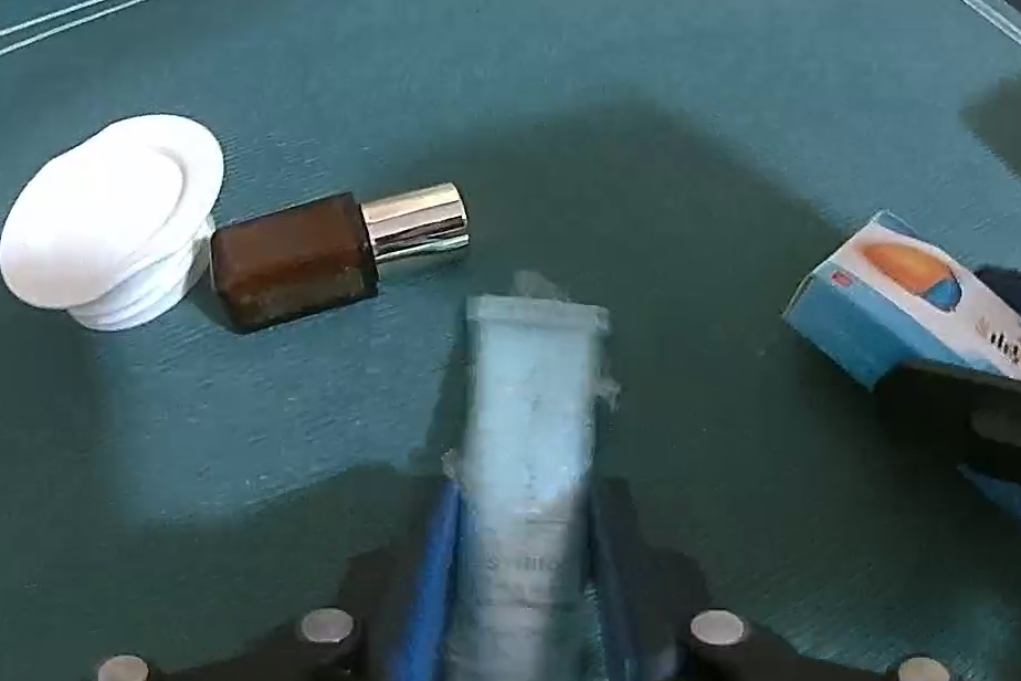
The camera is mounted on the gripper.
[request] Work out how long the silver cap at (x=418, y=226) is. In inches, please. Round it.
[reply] about 1 inch
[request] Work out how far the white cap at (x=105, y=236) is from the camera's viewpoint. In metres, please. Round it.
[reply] about 0.15 metres
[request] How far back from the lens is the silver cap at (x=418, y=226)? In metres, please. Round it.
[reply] about 0.15 metres
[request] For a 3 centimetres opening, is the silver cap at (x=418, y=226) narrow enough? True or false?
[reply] true
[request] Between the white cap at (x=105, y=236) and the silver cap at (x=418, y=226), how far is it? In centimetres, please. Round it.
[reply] about 8 centimetres
